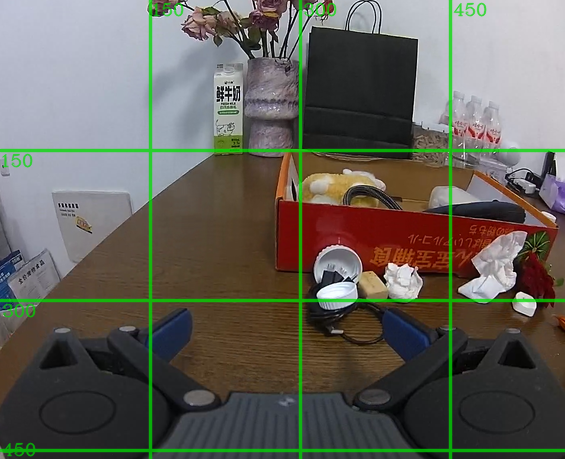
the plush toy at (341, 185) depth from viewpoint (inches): 14.3
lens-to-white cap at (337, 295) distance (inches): 8.4
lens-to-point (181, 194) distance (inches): 18.3
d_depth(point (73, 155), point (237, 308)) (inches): 25.4
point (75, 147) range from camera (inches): 34.3
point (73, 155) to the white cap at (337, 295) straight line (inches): 43.3
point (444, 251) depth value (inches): 10.1
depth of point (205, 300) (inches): 9.6
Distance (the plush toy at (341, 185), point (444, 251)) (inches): 6.1
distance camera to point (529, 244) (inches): 9.7
